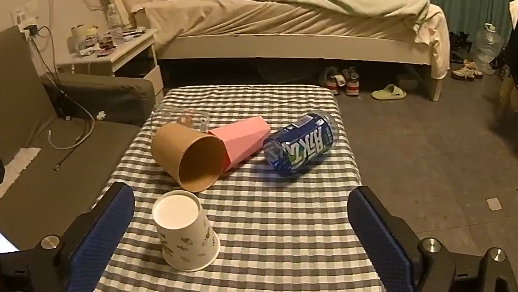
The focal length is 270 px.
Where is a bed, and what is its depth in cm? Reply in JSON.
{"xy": [286, 11], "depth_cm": 141.1}
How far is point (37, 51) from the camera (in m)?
0.99
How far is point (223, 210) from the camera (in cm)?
35.1
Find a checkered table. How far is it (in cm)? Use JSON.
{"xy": [286, 277], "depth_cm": 25.9}
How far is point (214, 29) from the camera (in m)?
1.53
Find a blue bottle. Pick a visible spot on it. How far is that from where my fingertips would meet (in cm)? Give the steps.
Where the fingertips would meet: at (243, 184), depth: about 12.9 cm
Blue bottle: at (302, 144), depth: about 37.4 cm
Forward = object depth - fingertip depth = 37.4 - 12.9 = 24.5 cm
Right of the fingertips: about 8.4 cm
Down from the fingertips: about 1.3 cm
Straight-line distance = sqrt(forward^2 + right^2 + down^2) = sqrt(24.5^2 + 8.4^2 + 1.3^2) = 25.9 cm
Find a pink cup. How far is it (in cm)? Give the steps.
Pixel: (242, 140)
Edge pixels: (236, 121), (250, 155)
Apparent size = sqrt((250 - 236)^2 + (155 - 121)^2) = 37 px
True size: about 5.7 cm
Depth = focal length * true size / apparent size = 270 * 5.7 / 37 = 41.6 cm
